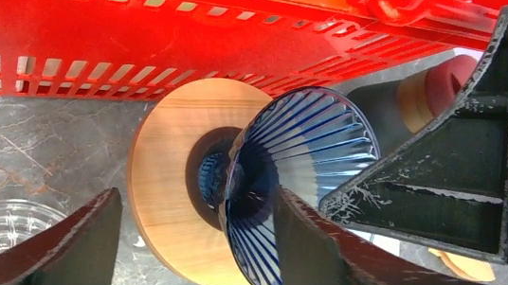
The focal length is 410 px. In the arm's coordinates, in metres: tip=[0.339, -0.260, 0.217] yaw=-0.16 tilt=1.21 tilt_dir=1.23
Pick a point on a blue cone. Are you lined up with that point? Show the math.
Blue cone: pixel (305, 156)
Where the gripper would land if lowered vertically: (142, 216)
Offset right in the image ≈ 0.075 m
Offset up in the image ≈ 0.031 m
Image right, in the arm's axes = (cos(yaw), sin(yaw)) = (cos(-0.16), sin(-0.16)) = (0.987, -0.159)
Image up, in the arm's axes = (-sin(yaw), cos(yaw)) = (0.159, 0.987)
Move = offset right × image right + offset up × image up = 0.075 × (0.987, -0.159) + 0.031 × (0.159, 0.987) = (0.079, 0.019) m
Goal = tip + move = (0.339, -0.260) + (0.079, 0.019) = (0.418, -0.241) m
Length of the move = √(0.079² + 0.019²) = 0.081 m
Lined up (within 0.02 m)? 0.081 ≥ 0.02, so no
